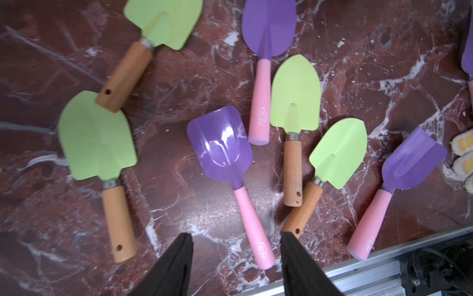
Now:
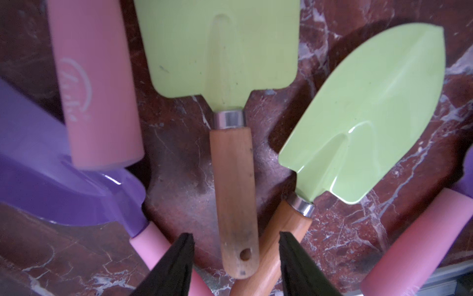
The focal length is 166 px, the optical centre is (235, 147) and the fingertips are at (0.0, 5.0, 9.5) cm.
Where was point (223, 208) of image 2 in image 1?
[290, 170]
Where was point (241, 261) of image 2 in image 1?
[297, 196]
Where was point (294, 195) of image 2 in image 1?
[314, 178]
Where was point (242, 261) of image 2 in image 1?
[297, 196]
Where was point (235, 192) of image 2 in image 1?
[295, 164]
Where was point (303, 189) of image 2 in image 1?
[318, 175]
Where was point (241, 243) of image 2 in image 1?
[297, 188]
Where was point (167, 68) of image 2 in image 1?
[275, 116]
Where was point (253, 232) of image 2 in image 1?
[301, 185]
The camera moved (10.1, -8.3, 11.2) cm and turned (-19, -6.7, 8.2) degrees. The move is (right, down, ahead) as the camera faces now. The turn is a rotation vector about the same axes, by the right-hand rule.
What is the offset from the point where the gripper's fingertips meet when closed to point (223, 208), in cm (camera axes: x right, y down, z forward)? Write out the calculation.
In image 1: (290, 170)
Lens distortion: small
With the camera's turn undone = (290, 170) rotated by (19, 6.7, -8.2) degrees = (313, 104)
Parallax in y = 104 - 208 = -104 px
Pixels from centre = 104 - 147 = -43 px
Depth = (focal length · move down - pixels from centre · move ahead) / parallax = (166 · (-8.3) - (-43) · 11.2) / (-104) = (-1377.8 - (-481.6)) / (-104) = -896.2 / (-104) = 8.6 cm
Right of the camera ≈ -0.6 cm
Down from the camera ≈ 3.0 cm
From the fingertips = (right, down, depth) - fingertips = (-0.6, 3.0, 8.6) - (0.0, 5.0, 9.5) = (-0.6, -2.0, -0.9) cm
Would closing now pinch that exact spot? no
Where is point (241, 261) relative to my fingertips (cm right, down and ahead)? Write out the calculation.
In image 1: (297, 196)
Lens distortion: small
With the camera's turn undone = (297, 196) rotated by (19, 6.7, -8.2) degrees = (320, 130)
Parallax in y = 130 - 261 = -131 px
Pixels from centre = 130 - 147 = -17 px
Depth = (focal length · move down - pixels from centre · move ahead) / parallax = (166 · (-8.3) - (-17) · 11.2) / (-131) = (-1377.8 - (-190.4)) / (-131) = -1187.4 / (-131) = 9.1 cm
Right of the camera ≈ 0.3 cm
Down from the camera ≈ 5.9 cm
From the fingertips = (right, down, depth) - fingertips = (0.3, 5.9, 9.1) - (0.0, 5.0, 9.5) = (0.3, 0.9, -0.4) cm
Would closing now pinch that exact spot? yes
